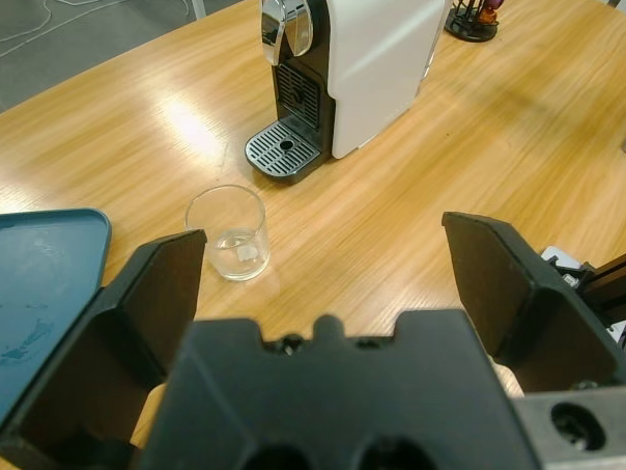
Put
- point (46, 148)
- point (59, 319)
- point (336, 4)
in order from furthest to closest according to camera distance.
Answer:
point (46, 148) > point (59, 319) > point (336, 4)

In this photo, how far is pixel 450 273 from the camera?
35.4 cm

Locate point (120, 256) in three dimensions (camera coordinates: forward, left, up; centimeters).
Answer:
(35.6, 22.0, -2.5)

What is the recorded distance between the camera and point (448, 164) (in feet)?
1.434

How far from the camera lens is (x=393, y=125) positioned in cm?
47.4

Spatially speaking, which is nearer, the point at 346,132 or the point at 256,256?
the point at 256,256

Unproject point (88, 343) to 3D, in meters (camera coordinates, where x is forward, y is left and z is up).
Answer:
(0.067, 0.049, -0.024)

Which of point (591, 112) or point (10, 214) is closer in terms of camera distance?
point (10, 214)

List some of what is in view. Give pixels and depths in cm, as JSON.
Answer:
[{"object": "tumbler", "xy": [227, 235], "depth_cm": 37.0}]

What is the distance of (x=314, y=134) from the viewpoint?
397 millimetres

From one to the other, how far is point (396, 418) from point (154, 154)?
0.474m

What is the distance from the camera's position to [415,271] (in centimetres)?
35.4

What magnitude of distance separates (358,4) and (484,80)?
36.9 centimetres

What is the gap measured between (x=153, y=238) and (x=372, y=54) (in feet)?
1.042

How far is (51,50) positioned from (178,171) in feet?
7.247

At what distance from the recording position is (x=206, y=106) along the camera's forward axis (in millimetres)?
484

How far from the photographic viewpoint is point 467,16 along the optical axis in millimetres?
594

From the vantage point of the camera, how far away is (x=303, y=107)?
37.6 cm
